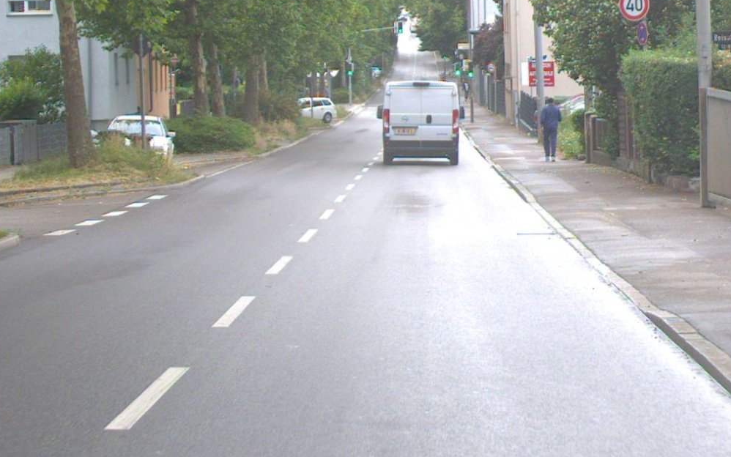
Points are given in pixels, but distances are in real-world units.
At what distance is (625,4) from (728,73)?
13281 mm

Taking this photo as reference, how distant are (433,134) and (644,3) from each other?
798 inches

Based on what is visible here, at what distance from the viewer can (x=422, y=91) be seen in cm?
6605

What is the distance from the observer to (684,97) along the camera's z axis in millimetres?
42665

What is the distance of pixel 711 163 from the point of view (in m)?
42.1

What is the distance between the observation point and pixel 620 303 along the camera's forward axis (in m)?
20.7

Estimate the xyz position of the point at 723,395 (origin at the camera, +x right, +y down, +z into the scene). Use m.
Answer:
(2.02, 0.94, 14.13)

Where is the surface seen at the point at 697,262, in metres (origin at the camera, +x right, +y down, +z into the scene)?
(3.40, 0.35, 25.60)

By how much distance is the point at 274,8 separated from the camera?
253ft

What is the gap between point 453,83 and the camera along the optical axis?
217 feet

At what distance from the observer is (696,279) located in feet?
75.2

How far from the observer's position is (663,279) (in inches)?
914

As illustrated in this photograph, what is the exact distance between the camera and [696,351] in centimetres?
1655

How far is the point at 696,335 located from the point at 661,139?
1128 inches

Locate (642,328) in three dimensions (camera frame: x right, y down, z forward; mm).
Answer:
(2034, 732, 18422)
